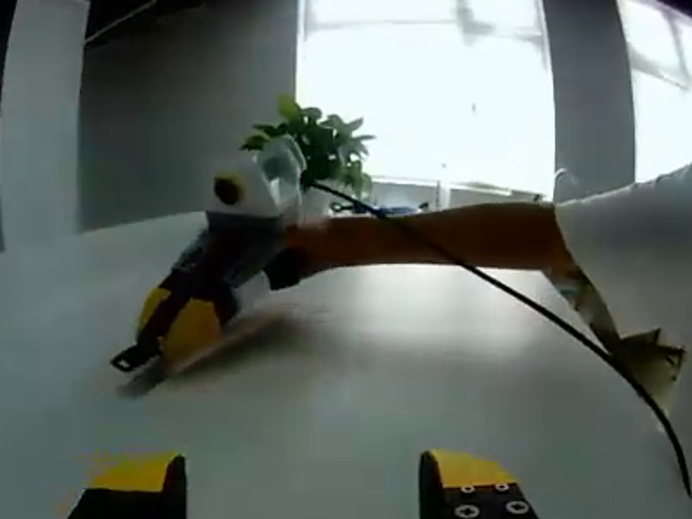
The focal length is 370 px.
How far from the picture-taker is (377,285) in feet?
1.620

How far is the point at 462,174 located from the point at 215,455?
2321 millimetres

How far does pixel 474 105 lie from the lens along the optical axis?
2117mm

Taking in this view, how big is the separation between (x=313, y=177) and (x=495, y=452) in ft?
2.845

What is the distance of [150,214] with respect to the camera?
123.12 inches

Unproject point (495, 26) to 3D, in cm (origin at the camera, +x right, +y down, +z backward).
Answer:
(102.9, -152.0, -192.4)

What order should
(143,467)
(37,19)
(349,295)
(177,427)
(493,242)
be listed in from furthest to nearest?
(37,19) → (349,295) → (493,242) → (177,427) → (143,467)

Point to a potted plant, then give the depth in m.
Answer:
[311, 136], 0.962 m

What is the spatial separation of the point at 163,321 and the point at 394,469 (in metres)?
0.184

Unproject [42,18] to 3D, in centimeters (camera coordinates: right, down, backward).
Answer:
(-241.6, -216.8, -179.0)

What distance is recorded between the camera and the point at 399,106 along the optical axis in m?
2.293

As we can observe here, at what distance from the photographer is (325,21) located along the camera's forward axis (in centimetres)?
231.0

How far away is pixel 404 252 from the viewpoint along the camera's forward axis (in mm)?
344

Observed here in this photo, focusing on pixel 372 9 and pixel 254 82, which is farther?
pixel 254 82

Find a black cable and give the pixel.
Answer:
[561,323]

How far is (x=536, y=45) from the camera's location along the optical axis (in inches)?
73.16

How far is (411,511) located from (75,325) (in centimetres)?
34.7

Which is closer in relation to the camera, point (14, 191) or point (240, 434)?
point (240, 434)

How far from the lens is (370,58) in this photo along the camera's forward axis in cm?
227.7
